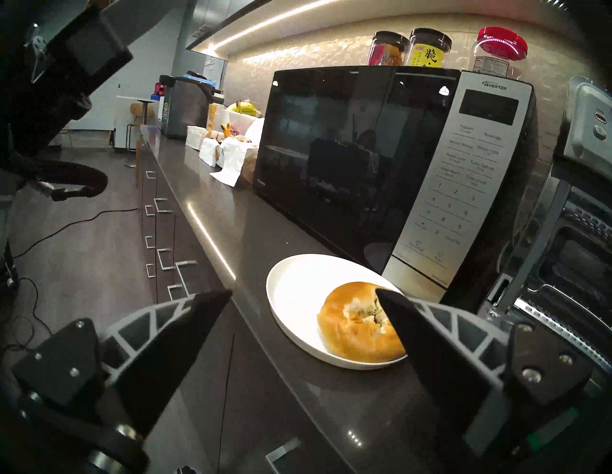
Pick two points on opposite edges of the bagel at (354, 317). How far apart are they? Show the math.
Real size ≈ 8.2 cm
Opposite edges: (343, 284), (370, 362)
Size in the image = √((370 - 343)² + (362 - 284)²) = 83 px
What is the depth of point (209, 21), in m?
1.070
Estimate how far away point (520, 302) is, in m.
0.215
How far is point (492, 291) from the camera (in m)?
0.240
